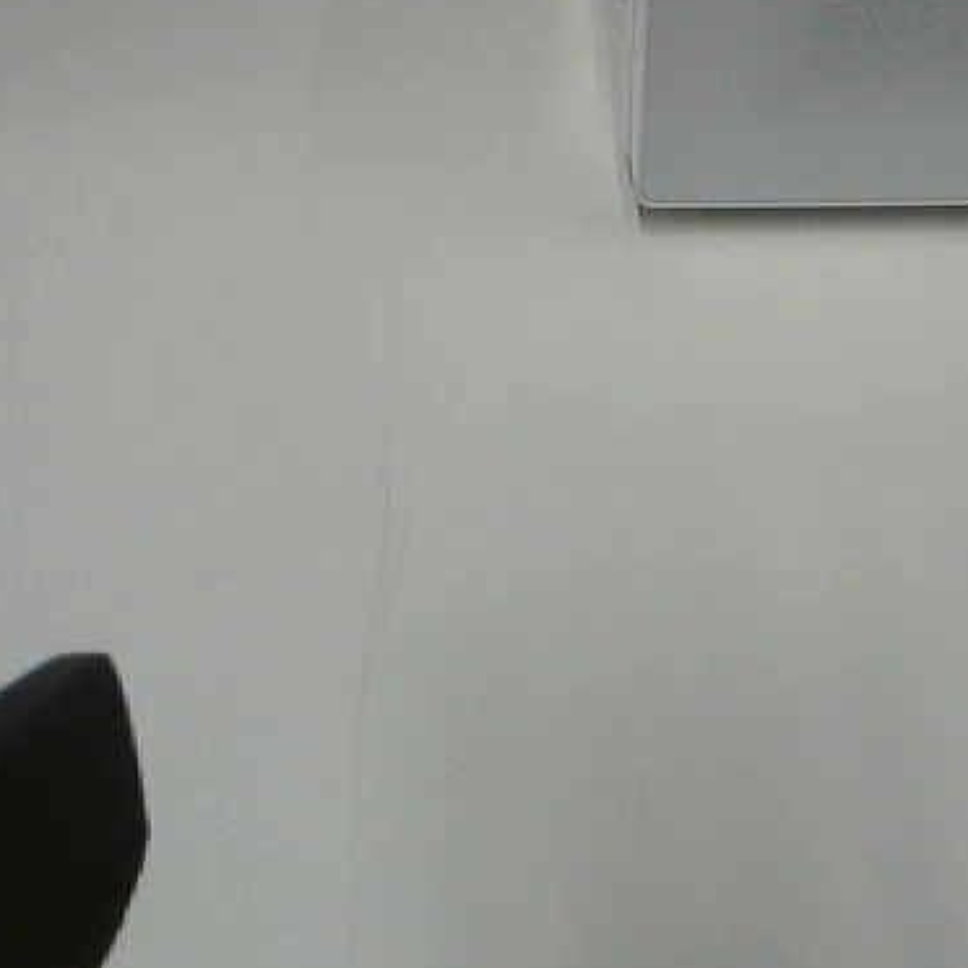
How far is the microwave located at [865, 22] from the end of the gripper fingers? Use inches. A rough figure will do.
That's about 16in.
